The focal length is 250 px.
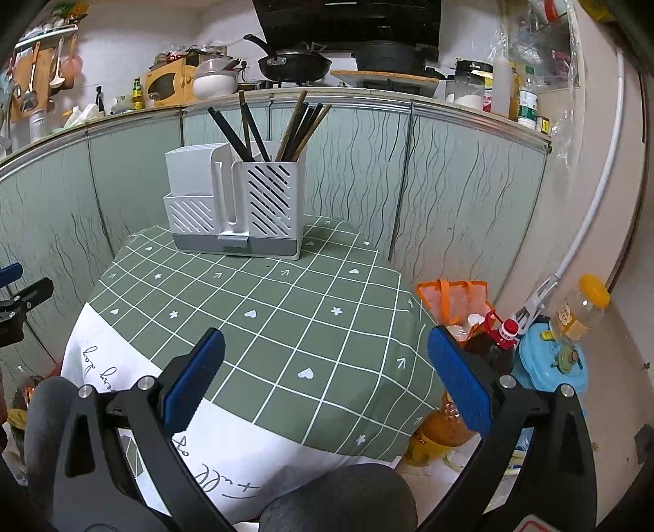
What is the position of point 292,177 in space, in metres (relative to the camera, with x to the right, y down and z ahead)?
(-0.044, -0.117, 0.335)

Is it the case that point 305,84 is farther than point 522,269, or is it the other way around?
point 305,84

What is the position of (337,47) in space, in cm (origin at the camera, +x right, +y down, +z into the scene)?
(6.5, -108.2, 93.1)

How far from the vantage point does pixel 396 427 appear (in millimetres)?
249

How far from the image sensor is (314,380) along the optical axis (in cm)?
23.4

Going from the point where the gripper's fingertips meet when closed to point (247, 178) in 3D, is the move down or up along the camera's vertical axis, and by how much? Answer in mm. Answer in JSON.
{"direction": "up", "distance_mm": 156}

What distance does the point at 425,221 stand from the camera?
0.715m

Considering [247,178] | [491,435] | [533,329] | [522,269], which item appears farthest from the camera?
[522,269]

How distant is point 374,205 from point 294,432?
68.6 cm

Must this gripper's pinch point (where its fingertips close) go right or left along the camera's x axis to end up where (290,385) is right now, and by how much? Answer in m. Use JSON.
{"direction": "left", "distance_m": 0.035}

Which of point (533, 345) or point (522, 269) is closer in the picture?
point (533, 345)

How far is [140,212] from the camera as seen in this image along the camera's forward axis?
2.537 feet

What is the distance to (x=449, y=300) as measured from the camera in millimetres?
637

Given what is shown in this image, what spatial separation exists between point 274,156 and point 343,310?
273 mm

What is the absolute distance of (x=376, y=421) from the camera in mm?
228

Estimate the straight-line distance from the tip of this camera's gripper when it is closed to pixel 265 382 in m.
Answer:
0.143

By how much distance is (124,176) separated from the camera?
0.656 m

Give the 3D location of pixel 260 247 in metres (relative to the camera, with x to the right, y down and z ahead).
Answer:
(-0.105, -0.023, 0.401)

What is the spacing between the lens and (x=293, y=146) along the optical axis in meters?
0.308

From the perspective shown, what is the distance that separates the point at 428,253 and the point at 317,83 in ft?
3.419

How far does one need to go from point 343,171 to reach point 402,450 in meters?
0.722

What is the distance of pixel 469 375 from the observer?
0.072 meters

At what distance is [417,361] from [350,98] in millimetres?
684

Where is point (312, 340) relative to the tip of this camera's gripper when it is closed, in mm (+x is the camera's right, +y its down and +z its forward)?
(-15, 53, 149)

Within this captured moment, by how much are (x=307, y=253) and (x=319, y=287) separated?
0.302 ft

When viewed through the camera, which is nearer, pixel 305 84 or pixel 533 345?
pixel 533 345

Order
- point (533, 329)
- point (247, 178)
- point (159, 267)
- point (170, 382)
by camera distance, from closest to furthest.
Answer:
point (170, 382)
point (247, 178)
point (159, 267)
point (533, 329)
